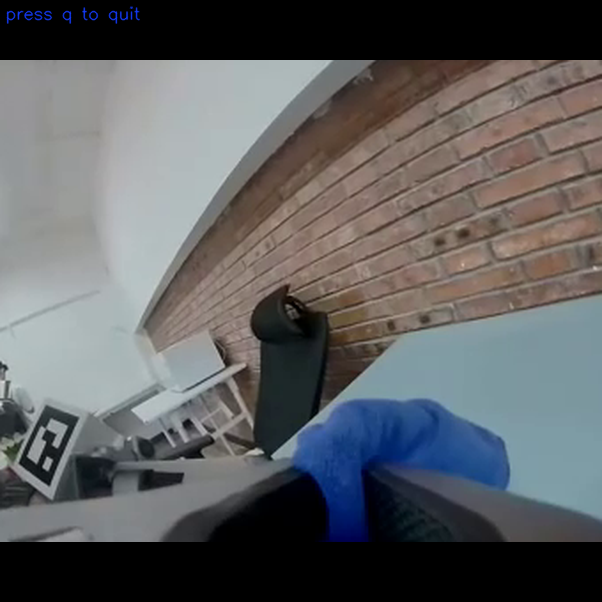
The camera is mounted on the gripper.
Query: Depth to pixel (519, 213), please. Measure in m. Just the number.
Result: 0.435
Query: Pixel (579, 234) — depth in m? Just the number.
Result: 0.354
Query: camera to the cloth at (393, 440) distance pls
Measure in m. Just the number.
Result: 0.097
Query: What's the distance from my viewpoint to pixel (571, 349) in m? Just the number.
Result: 0.271
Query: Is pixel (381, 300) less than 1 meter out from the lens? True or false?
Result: true
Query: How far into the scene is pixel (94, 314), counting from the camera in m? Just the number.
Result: 3.008
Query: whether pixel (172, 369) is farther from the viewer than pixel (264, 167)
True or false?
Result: true
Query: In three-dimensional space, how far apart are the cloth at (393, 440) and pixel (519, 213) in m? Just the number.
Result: 0.585
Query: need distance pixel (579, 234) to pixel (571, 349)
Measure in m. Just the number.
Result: 0.268
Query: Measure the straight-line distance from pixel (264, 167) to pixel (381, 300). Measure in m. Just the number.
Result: 0.631
